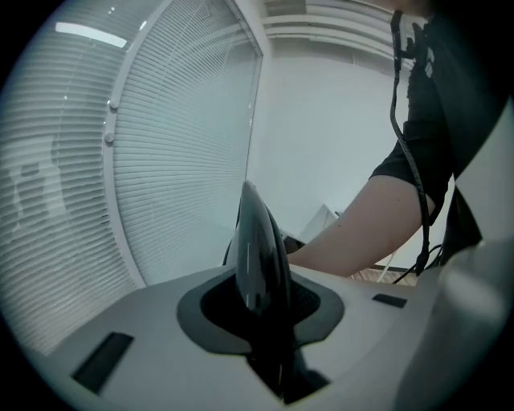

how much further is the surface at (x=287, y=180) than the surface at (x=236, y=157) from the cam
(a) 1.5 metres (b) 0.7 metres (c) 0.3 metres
(c) 0.3 metres
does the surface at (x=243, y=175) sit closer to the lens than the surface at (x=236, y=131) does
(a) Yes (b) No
(b) No
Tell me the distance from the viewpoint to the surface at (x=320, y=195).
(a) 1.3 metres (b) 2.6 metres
(a) 1.3 metres
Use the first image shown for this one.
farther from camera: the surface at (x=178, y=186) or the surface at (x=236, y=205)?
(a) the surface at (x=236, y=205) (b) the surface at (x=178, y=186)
(a) the surface at (x=236, y=205)
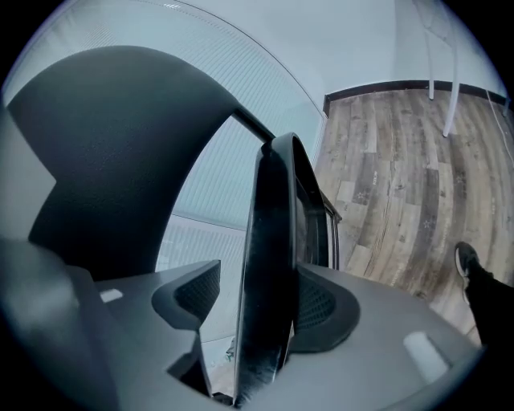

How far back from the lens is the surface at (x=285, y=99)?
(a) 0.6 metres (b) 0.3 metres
(a) 0.6 metres
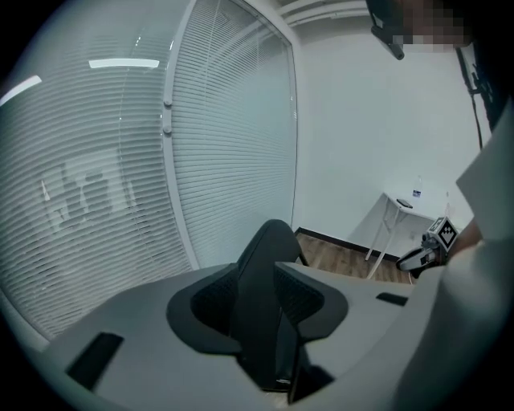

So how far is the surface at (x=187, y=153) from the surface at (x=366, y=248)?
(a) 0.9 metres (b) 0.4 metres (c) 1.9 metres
(c) 1.9 metres
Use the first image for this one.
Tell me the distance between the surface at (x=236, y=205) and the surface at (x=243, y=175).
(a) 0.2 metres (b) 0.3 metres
(b) 0.3 metres
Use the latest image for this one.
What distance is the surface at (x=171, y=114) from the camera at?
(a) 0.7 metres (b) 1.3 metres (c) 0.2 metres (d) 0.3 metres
(d) 0.3 metres
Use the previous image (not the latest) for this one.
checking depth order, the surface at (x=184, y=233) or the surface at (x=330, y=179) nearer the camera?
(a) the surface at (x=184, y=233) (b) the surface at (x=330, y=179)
(a) the surface at (x=184, y=233)
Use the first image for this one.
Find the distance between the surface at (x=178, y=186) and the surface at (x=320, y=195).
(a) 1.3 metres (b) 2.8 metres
(a) 1.3 metres
